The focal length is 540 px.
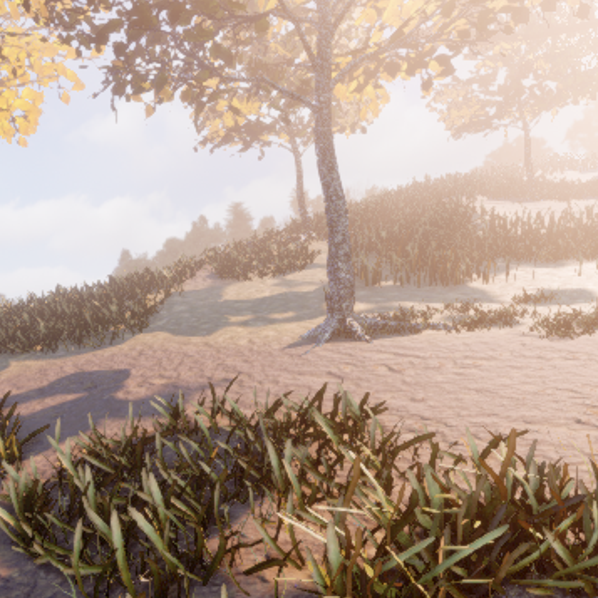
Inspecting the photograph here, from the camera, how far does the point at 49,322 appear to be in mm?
19211

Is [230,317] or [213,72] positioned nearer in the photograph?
[213,72]

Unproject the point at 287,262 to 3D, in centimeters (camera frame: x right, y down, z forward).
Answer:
(-74, -154, 2606)

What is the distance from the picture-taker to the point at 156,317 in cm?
2021

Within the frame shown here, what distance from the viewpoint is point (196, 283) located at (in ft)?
84.8

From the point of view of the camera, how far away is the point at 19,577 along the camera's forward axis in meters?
4.82

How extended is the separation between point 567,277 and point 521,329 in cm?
691

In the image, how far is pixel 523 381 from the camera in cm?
1052

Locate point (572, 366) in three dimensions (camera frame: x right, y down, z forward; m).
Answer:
(5.18, 1.42, 11.26)

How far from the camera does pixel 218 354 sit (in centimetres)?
1449

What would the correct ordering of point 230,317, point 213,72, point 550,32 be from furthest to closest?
point 550,32 → point 230,317 → point 213,72

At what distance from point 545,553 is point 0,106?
23.6 m

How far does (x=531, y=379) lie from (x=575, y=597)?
6.52 m

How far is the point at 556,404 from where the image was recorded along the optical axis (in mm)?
9162

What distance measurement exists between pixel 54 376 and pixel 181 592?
10.6 meters

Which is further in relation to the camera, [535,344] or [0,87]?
[0,87]

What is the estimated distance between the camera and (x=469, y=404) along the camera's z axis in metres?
9.42

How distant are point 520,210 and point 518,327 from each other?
20594mm

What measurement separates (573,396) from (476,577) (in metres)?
6.21

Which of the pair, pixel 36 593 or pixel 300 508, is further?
pixel 300 508

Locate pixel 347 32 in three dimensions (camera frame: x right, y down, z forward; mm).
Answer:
(2027, -12787, 29702)

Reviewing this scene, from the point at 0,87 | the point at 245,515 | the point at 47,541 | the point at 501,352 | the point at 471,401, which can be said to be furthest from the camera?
the point at 0,87

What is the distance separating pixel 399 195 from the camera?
39.2 meters
